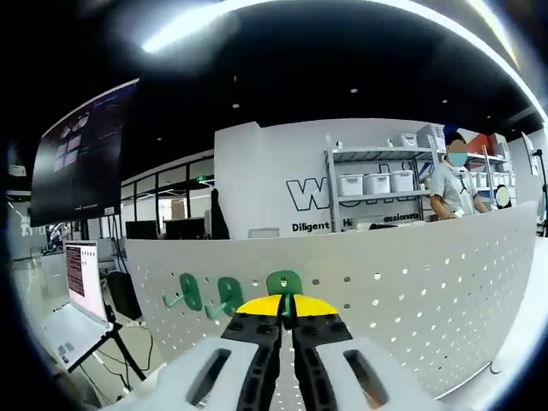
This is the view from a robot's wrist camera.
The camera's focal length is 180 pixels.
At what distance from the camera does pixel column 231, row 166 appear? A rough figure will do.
9 feet
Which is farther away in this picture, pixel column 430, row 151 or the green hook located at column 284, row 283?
pixel column 430, row 151
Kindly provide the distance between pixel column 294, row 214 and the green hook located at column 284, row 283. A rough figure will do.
8 feet
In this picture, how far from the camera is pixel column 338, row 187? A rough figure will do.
7 feet
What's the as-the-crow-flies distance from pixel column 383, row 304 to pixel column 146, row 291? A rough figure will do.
1 foot
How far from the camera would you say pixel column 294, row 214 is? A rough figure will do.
9 feet
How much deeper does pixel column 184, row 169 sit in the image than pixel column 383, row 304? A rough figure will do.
11 feet
